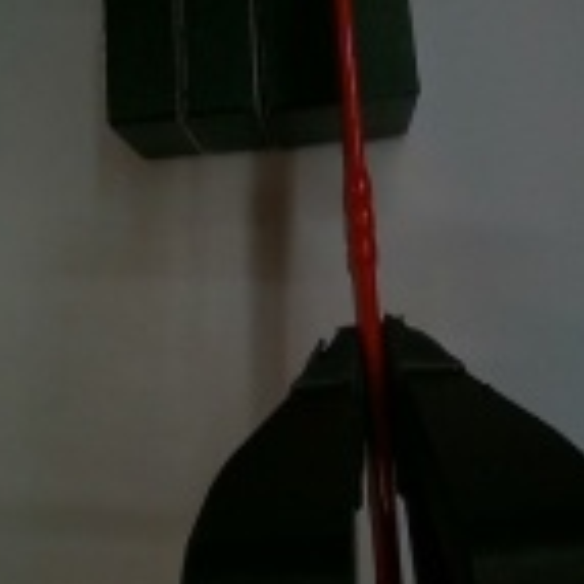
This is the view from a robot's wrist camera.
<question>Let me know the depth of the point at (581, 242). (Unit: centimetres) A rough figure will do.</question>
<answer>20 centimetres from the camera.</answer>
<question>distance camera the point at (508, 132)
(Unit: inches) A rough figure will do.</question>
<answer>Close to 8 inches.</answer>
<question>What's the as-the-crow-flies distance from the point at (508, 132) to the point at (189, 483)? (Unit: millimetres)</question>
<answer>roughly 134 millimetres</answer>
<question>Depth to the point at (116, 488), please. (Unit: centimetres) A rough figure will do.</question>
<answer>Maybe 21 centimetres.</answer>
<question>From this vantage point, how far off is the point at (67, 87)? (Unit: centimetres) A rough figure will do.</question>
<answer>The camera is 22 centimetres from the point at (67, 87).</answer>
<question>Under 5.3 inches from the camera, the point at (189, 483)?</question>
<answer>No.</answer>
